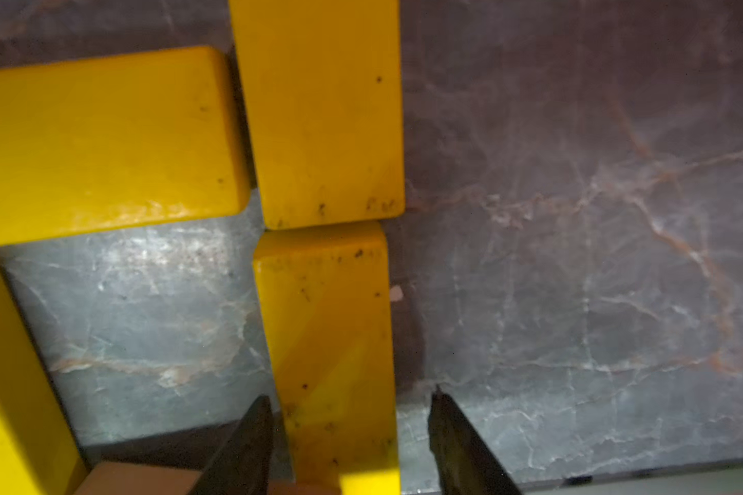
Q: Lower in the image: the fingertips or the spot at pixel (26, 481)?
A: the spot at pixel (26, 481)
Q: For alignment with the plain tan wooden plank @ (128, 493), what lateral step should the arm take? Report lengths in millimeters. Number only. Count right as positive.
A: -62
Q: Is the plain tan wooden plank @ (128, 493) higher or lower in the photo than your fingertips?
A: lower
